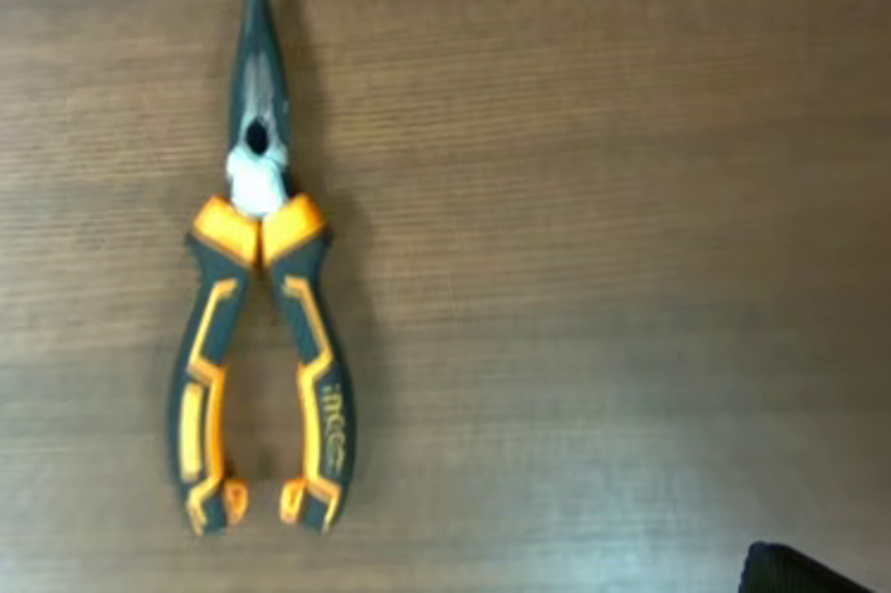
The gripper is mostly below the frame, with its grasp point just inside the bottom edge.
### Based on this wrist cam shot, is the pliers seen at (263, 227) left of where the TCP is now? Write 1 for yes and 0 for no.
1

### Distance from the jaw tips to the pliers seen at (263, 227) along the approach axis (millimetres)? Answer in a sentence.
That'd be 138 mm.

